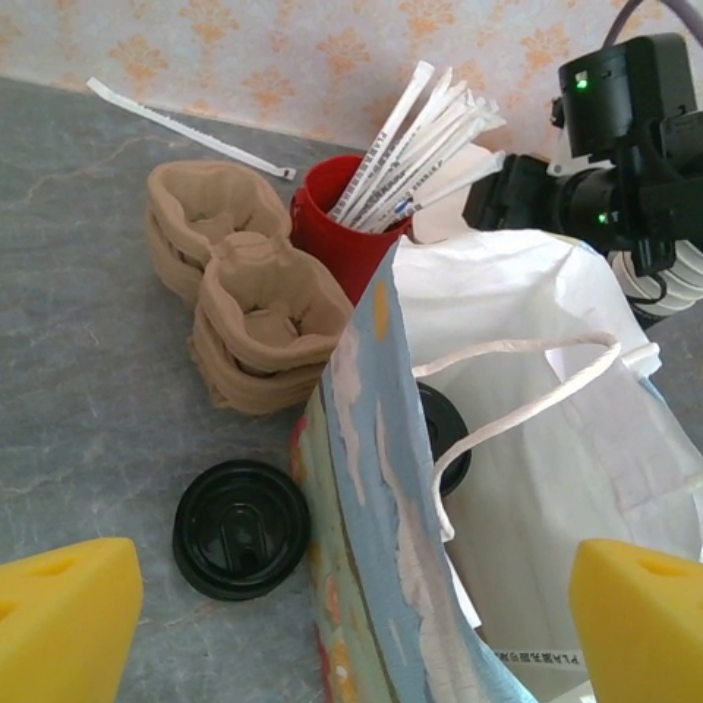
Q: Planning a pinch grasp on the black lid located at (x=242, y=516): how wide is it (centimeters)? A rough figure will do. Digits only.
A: 9
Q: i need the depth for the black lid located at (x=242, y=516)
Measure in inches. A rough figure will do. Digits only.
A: 16
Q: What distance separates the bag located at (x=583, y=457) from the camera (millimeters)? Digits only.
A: 310
